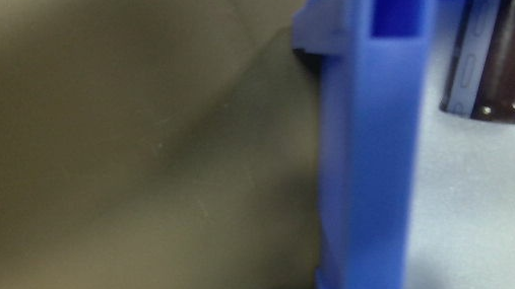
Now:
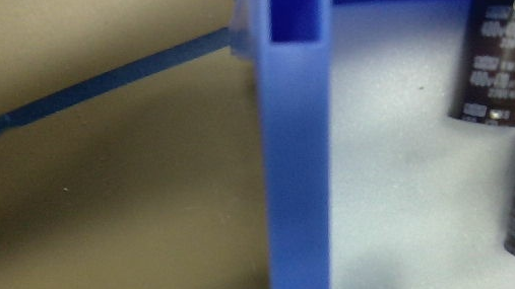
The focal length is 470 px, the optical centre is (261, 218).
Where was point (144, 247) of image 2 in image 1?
[67, 212]
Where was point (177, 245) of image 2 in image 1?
[108, 206]
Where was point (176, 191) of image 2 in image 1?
[94, 130]
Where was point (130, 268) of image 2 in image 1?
[53, 241]
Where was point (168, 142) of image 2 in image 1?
[72, 62]
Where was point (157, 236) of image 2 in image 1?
[81, 195]
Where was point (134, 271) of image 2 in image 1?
[59, 245]
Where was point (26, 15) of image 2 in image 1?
out of view
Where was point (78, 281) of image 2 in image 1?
out of view
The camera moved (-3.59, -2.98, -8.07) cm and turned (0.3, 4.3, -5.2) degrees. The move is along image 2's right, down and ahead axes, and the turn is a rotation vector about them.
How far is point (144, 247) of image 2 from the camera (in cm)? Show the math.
Same point in image 1: (67, 212)
Lens distortion: small
Without the rotation = (67, 212) rotated by (-0.3, -4.3, 5.2) degrees = (26, 194)
Disparity in x = 26 - 144 = -118 px
Pixels from centre = 26 - 261 = -235 px
Depth = (focal length * move right - pixels from centre * move ahead) / disparity = (470 * (-3.59) - (-235) * (-8.07)) / (-118) = (-1687.3 - 1896.45) / (-118) = -3583.75 / (-118) = 30.4 cm
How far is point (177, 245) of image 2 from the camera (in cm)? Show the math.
Same point in image 1: (108, 206)
Lens distortion: small
Without the rotation = (108, 206) rotated by (-0.3, -4.3, 5.2) degrees = (70, 192)
Disparity in x = 70 - 177 = -107 px
Pixels from centre = 70 - 261 = -191 px
Depth = (focal length * move right - pixels from centre * move ahead) / disparity = (470 * (-3.59) - (-191) * (-8.07)) / (-107) = (-1687.3 - 1541.37) / (-107) = -3228.67 / (-107) = 30.2 cm
